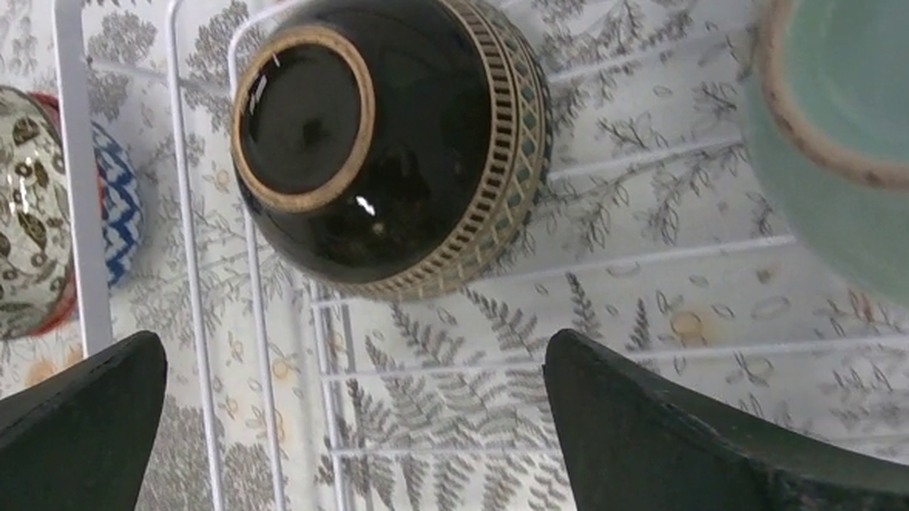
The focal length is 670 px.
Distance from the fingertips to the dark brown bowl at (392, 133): 6.3 cm.
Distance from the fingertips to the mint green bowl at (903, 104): 10.7 cm.
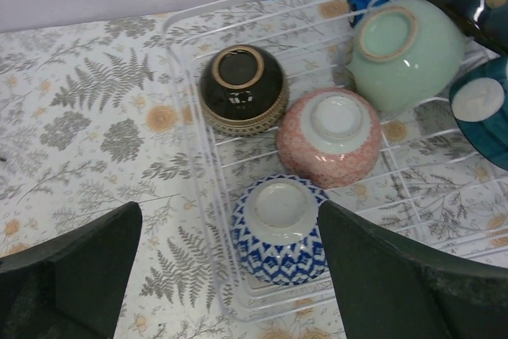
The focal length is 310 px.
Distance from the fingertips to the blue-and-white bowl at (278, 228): 13.5 cm.
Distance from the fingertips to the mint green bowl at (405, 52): 25.1 cm.
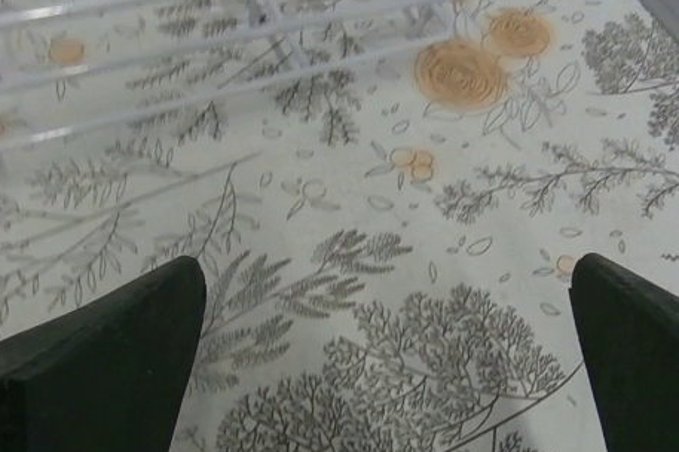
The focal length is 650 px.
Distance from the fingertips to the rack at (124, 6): 18.4 cm.
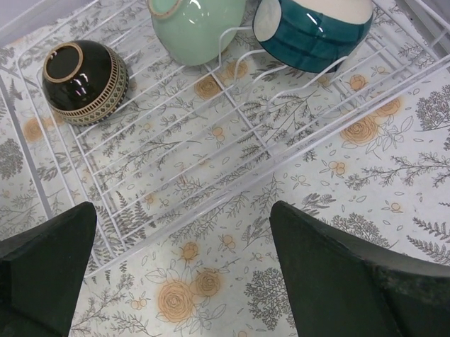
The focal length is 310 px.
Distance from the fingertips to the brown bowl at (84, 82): 26.2 cm.
